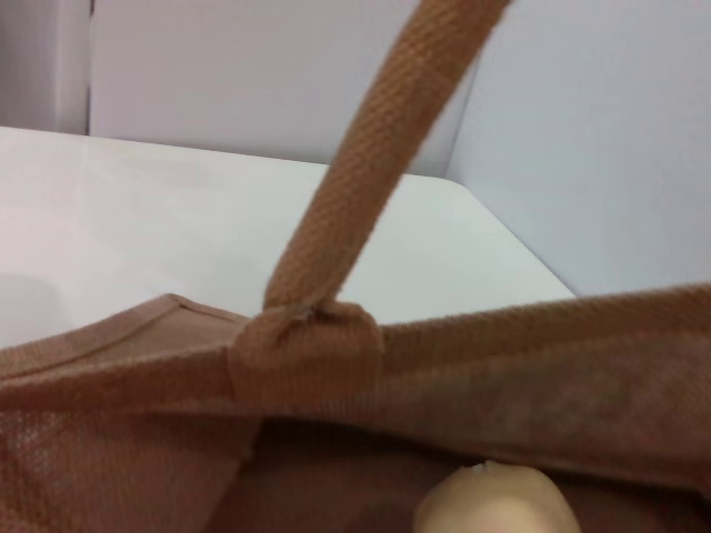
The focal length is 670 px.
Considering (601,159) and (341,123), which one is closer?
(601,159)

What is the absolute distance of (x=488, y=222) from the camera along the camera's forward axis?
0.690 m

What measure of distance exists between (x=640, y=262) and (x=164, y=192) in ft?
1.256

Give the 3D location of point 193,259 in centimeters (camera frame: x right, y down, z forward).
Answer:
(-12.0, -0.6, 47.8)

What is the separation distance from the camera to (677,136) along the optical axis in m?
0.470

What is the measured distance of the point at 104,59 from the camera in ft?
2.101

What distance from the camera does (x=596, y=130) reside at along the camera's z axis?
555mm

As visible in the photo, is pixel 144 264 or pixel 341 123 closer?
pixel 144 264

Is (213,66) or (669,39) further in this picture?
(213,66)

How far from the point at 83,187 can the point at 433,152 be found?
1.373 feet

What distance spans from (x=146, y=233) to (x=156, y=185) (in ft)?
0.310

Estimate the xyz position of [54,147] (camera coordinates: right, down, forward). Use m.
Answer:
(-0.270, -0.106, 0.596)

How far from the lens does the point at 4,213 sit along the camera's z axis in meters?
0.471

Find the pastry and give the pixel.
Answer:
(494,508)

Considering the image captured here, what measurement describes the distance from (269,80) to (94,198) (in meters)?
0.251

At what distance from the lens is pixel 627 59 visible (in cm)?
52.3

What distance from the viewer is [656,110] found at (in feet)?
1.606

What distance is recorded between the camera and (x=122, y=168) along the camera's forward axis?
59.3cm
